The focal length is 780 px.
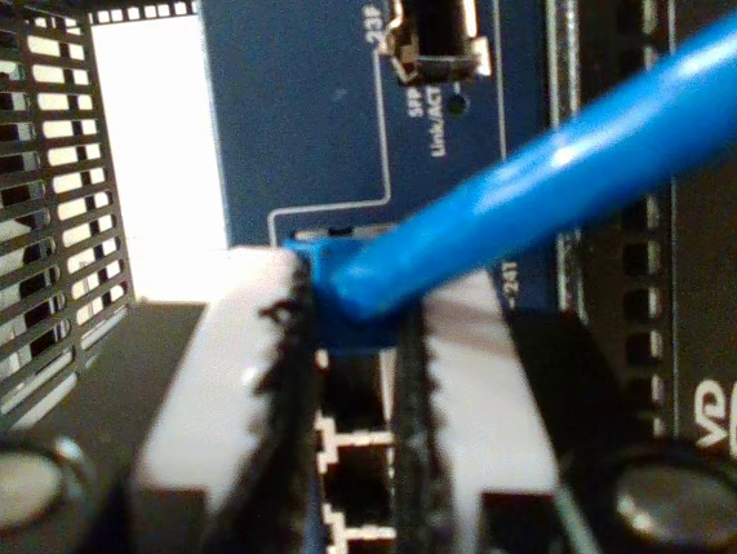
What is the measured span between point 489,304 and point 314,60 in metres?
0.038

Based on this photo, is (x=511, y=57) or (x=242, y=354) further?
(x=511, y=57)

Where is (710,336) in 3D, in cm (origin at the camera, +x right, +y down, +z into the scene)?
(4.2, 0.7, 9.6)

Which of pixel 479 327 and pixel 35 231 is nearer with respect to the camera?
pixel 479 327

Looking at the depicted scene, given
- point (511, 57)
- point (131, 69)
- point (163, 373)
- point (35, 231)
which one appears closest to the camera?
point (163, 373)

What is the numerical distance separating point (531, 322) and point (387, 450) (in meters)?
0.036

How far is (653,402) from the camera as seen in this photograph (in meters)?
0.098

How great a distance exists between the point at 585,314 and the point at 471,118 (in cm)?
2.9

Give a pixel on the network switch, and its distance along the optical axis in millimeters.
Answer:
[303, 84], 100 millimeters

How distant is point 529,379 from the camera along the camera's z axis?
0.248 feet

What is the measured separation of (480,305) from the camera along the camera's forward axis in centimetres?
8.8

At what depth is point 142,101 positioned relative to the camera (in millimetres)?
744

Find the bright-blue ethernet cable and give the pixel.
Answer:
(576,163)

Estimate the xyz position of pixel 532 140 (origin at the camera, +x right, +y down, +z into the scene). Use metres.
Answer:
(0.021, -0.018, 0.102)

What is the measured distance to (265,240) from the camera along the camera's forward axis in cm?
10.5

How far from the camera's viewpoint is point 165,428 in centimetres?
6.9

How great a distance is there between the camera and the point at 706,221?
93 millimetres

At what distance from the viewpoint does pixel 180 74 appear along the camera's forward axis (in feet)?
2.439

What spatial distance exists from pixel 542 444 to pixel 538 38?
5.5 cm
